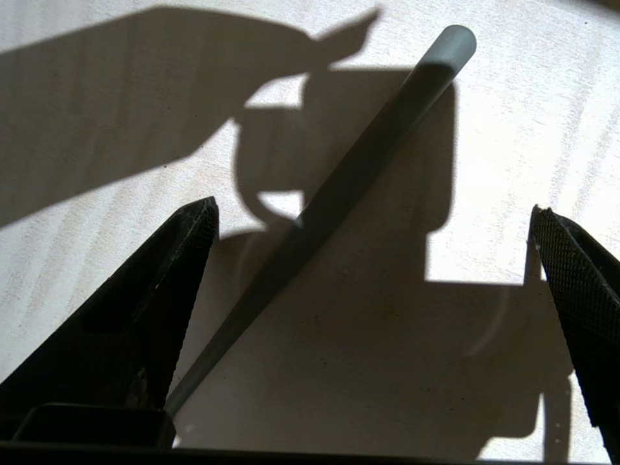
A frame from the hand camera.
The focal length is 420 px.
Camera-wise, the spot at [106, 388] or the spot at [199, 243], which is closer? the spot at [106, 388]
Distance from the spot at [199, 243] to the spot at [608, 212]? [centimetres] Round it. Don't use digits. eleven centimetres
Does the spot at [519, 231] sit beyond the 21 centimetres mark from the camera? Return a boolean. false
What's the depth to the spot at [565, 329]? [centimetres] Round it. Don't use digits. ten centimetres
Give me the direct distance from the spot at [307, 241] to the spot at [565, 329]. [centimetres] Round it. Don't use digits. seven centimetres
